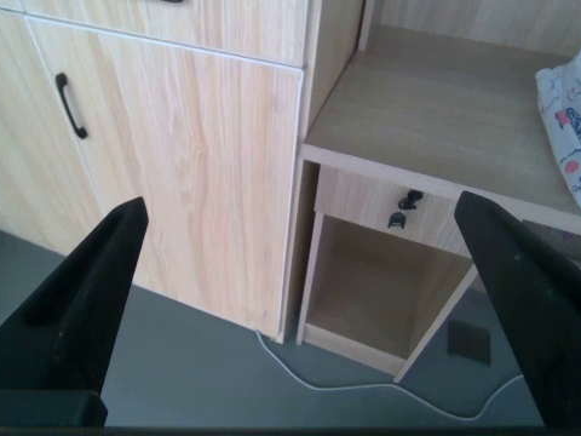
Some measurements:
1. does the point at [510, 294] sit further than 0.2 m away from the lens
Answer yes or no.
no
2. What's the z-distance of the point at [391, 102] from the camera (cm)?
About 64.6 cm.
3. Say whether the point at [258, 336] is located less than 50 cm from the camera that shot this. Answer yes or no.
no
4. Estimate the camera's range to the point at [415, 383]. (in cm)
That's 102.6 cm.
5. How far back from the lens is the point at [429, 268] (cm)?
The camera is 99.2 cm from the point at [429, 268].
